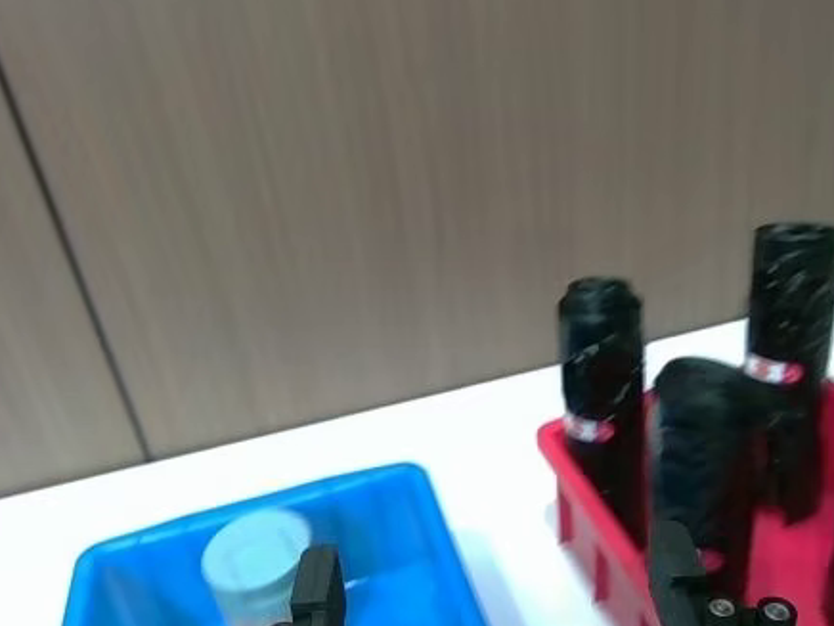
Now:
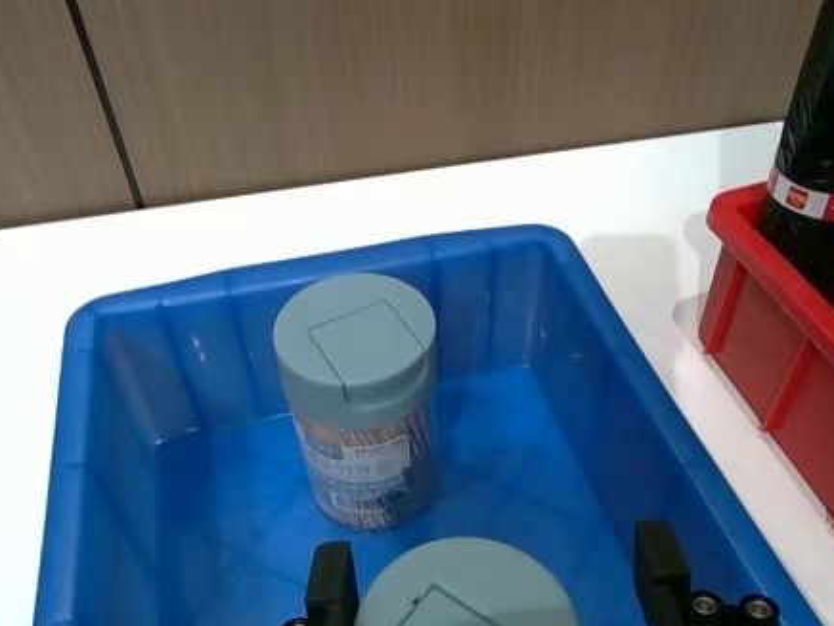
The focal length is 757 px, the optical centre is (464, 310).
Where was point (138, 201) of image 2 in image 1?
[147, 457]
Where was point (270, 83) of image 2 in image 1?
[239, 362]
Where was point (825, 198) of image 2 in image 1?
[594, 424]
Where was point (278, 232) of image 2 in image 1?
[247, 473]
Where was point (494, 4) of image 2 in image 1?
[400, 289]
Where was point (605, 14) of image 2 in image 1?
[487, 284]
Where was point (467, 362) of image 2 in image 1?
[370, 566]
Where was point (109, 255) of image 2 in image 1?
[120, 502]
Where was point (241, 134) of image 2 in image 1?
[220, 401]
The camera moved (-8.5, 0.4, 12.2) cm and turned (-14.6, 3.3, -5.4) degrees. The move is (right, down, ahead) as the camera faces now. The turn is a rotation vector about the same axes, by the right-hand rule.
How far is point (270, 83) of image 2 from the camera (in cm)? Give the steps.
Match in image 1: (239, 362)
Lens distortion: small
Without the rotation = (239, 362) rotated by (14.6, -3.3, 5.4) degrees = (191, 142)
Shift in x = 191 - 270 = -79 px
Pixels from centre = 191 - 464 = -273 px
Depth = (focal length * move right - pixels from centre * move ahead) / shift = (757 * (-8.5) - (-273) * 12.2) / (-79) = (-6434.5 - (-3330.6)) / (-79) = -3103.9 / (-79) = 39.3 cm
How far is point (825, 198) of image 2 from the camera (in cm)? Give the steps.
Match in image 1: (594, 424)
Lens distortion: small
Without the rotation = (594, 424) rotated by (14.6, -3.3, 5.4) degrees = (546, 240)
Shift in x = 546 - 825 = -279 px
Pixels from centre = 546 - 464 = 82 px
Depth = (focal length * move right - pixels from centre * move ahead) / shift = (757 * (-8.5) - 82 * 12.2) / (-279) = (-6434.5 - 1000.4) / (-279) = -7434.9 / (-279) = 26.6 cm
